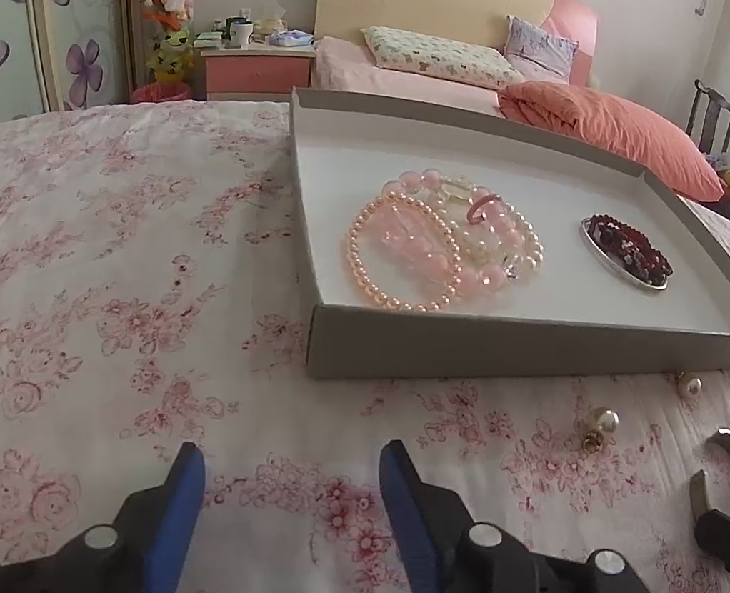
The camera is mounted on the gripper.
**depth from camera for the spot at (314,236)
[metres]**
0.206

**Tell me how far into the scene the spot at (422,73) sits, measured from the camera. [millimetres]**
1601

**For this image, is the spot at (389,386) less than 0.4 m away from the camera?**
Yes.

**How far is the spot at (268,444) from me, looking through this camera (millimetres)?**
128

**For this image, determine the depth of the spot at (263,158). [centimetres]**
26.0

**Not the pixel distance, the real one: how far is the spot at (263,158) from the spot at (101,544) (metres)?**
0.241

